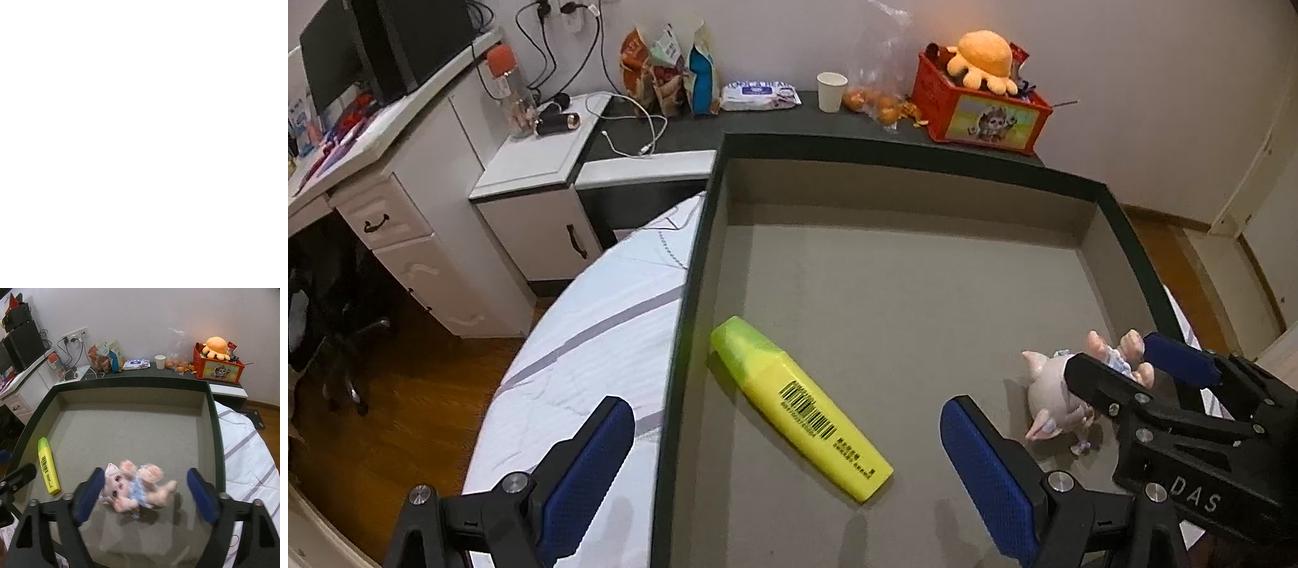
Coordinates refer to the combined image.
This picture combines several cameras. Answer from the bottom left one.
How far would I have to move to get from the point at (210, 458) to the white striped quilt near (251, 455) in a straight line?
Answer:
Around 3.5 inches
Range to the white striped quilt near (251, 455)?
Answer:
Around 5.7 inches
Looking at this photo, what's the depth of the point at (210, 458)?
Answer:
Around 5.1 inches
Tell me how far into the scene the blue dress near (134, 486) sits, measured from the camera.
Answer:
Around 4.2 inches
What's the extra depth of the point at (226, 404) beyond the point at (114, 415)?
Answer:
Around 20.8 inches
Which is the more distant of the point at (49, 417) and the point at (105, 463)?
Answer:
The point at (49, 417)
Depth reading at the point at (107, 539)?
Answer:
Around 4.4 inches
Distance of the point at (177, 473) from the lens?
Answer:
Around 6.0 inches
